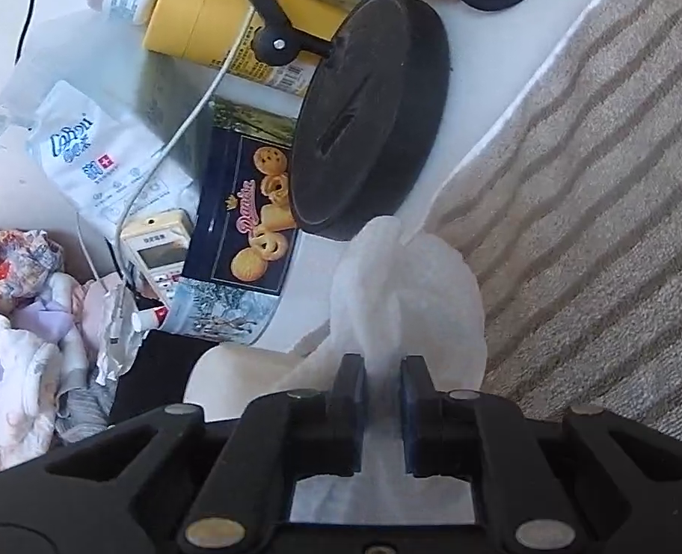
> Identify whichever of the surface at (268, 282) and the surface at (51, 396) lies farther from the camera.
The surface at (51, 396).
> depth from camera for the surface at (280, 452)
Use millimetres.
76 millimeters.
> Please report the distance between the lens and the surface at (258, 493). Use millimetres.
I'd estimate 66 millimeters.
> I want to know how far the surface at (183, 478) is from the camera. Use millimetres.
Roughly 77 millimeters from the viewpoint.
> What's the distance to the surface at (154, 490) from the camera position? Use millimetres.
Its depth is about 67 millimeters.
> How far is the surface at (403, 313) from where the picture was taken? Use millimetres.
138 millimeters or so.
